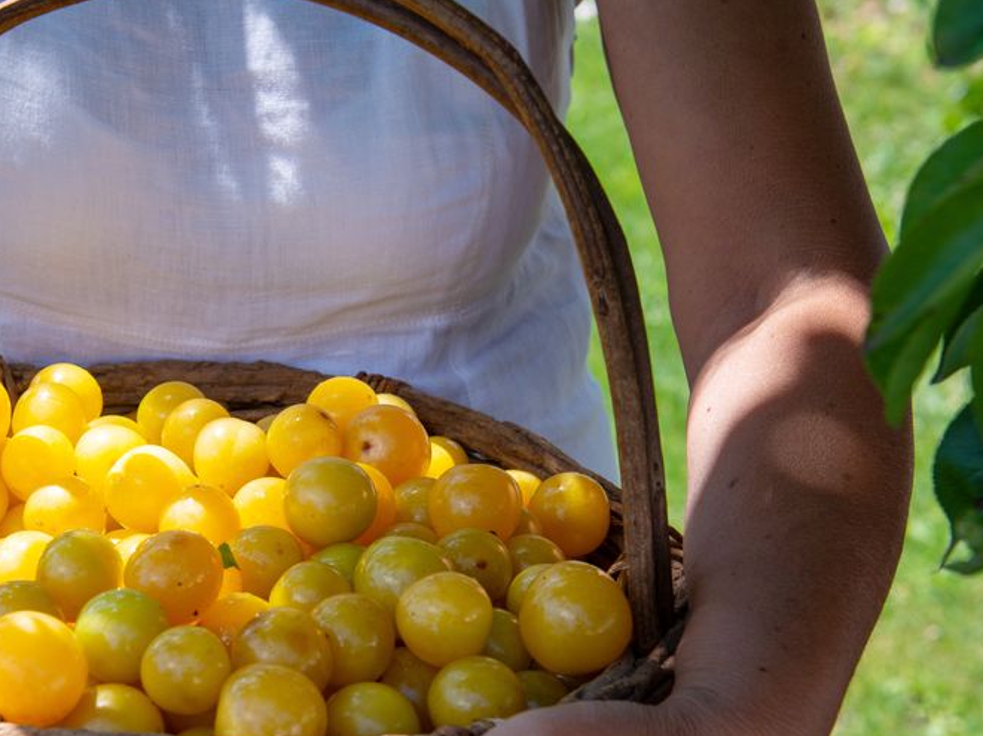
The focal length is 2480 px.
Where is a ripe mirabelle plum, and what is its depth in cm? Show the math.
Location: (269, 709)
Edges: (214, 707), (326, 714)
Span in pixels = √((326 − 214)² + (714 − 707)²) = 112 px
Actual span ≈ 2.7 cm
Distance = focal length × actual span ÷ span in pixels = 2480 × 2.7 ÷ 112 = 59.8 cm
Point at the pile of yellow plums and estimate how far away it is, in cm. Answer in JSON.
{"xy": [192, 561], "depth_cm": 66.5}
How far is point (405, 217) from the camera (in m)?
0.787
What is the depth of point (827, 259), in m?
0.701
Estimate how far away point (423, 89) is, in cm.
78.7
